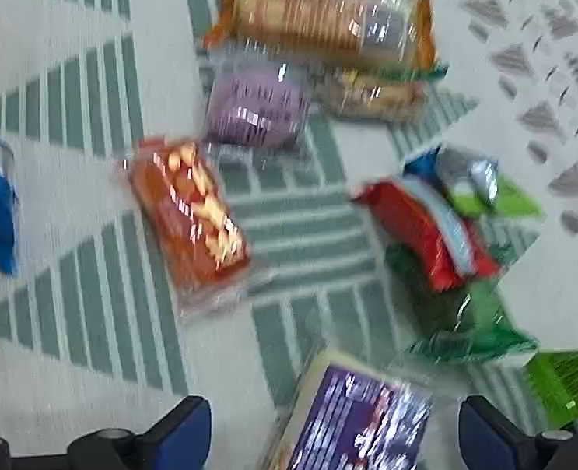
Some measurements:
Which is the more distant of the surface at (23, 338) and the surface at (234, 52)?
The surface at (234, 52)
Which is the more distant of the surface at (157, 408) and the surface at (422, 14)?
The surface at (422, 14)
Which is the more distant of the surface at (245, 289) and the surface at (29, 361)?
The surface at (245, 289)
